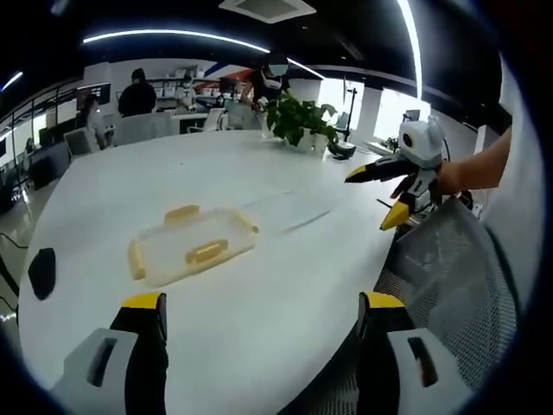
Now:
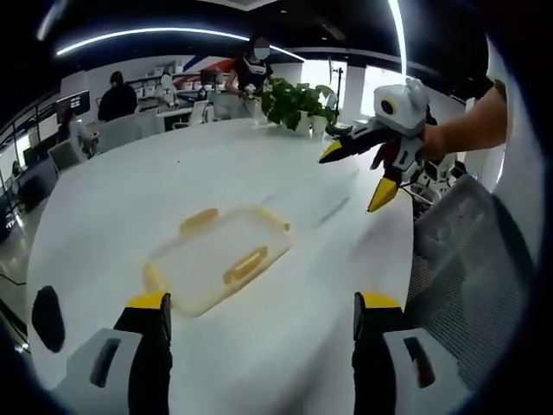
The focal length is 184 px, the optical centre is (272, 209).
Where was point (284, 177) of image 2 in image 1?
[271, 187]
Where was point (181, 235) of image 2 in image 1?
[165, 224]
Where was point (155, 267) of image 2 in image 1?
[139, 245]
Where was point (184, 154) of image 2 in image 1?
[188, 157]
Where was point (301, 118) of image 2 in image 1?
[303, 135]
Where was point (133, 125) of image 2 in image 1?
[148, 124]
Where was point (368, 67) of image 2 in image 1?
[385, 89]
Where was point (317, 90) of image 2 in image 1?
[322, 109]
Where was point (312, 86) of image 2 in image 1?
[318, 105]
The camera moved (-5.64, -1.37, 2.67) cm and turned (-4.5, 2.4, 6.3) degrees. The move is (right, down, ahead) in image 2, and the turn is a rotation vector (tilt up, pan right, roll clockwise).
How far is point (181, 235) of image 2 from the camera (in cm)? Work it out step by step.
In image 1: (165, 224)
Lens distortion: too large to triangulate
Depth ~ 24.5 cm
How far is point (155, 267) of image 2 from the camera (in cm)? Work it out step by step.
In image 1: (139, 245)
Lens distortion: too large to triangulate
Depth ~ 19.4 cm
